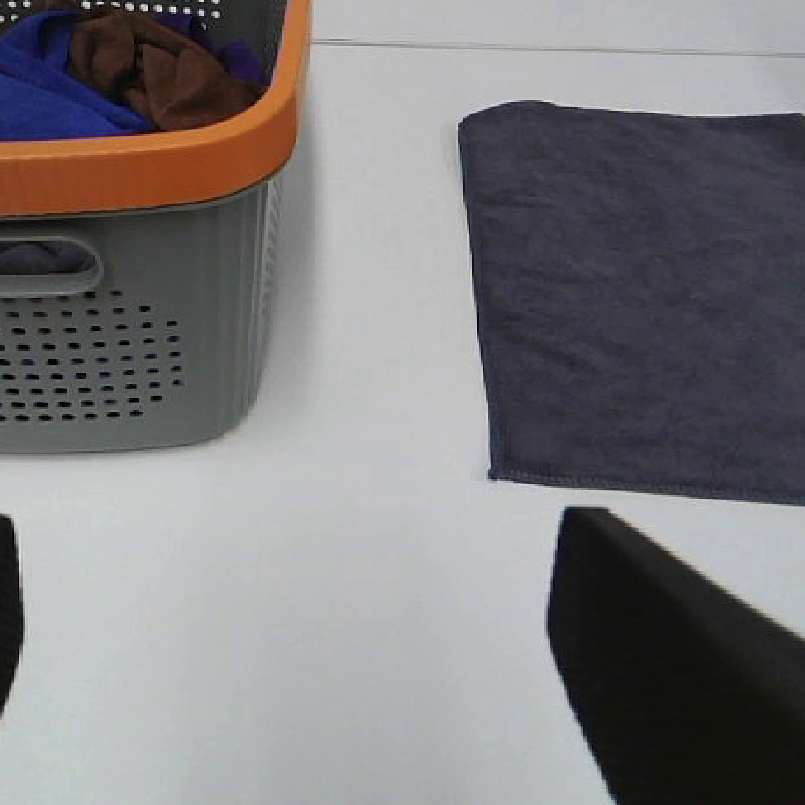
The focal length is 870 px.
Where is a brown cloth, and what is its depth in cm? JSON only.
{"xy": [140, 64], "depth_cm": 55.1}
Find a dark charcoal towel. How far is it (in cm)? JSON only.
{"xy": [664, 258], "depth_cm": 54.4}
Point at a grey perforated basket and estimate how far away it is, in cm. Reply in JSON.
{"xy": [136, 351], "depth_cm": 36.7}
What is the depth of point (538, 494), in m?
0.426
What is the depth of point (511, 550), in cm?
40.5
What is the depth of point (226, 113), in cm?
48.7
